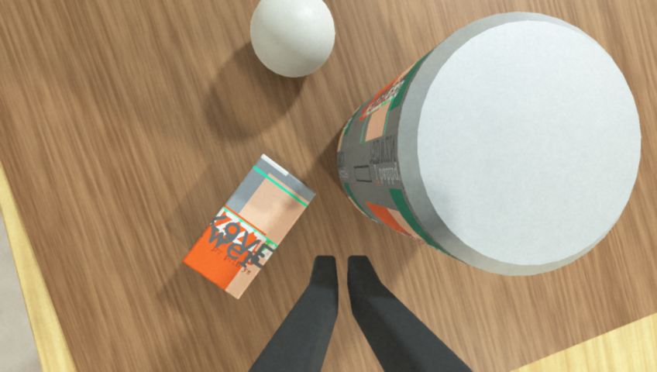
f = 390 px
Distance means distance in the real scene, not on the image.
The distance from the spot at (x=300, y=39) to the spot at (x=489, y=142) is 10 cm.
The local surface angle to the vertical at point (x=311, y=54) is 39 deg.
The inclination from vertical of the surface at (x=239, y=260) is 90 deg.
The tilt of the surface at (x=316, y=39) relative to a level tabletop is 38 deg.
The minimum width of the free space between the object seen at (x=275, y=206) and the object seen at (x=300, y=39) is 4 cm.
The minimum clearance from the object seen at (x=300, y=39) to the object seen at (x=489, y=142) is 3 cm.
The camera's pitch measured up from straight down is 8 deg.
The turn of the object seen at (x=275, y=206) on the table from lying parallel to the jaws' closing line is 54 deg.
